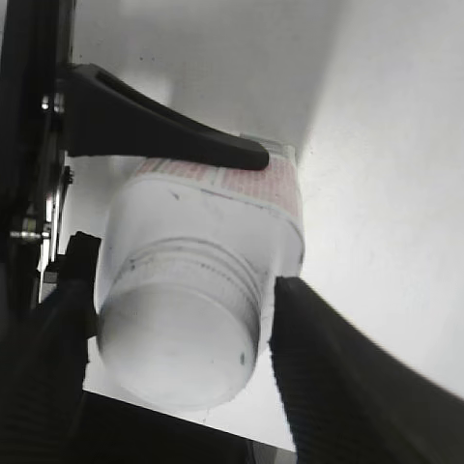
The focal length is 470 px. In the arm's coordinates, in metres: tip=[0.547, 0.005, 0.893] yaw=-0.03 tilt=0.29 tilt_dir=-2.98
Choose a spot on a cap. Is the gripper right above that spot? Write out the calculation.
Cap: pixel (178, 338)
Where the gripper would land: (180, 313)
Offset right in the picture ≈ 0.004 m
Offset up in the picture ≈ 0.006 m, ignoring height (the point only appears below the landing spot because of the viewpoint)
Picture right, in the arm's axes = (cos(yaw), sin(yaw)) = (cos(-0.03), sin(-0.03)) = (1.000, -0.030)
Picture up, in the arm's axes = (-sin(yaw), cos(yaw)) = (0.030, 1.000)
Move = offset right * picture right + offset up * picture up = 0.004 * (1.000, -0.030) + 0.006 * (0.030, 1.000) = (0.004, 0.006) m
New position = tip + move = (0.547, 0.005) + (0.004, 0.006) = (0.551, 0.011) m
Distance to move = sqrt(0.004^2 + 0.006^2) = 0.007 m
Lined up (within 0.02 m)? 0.007 < 0.02, so yes
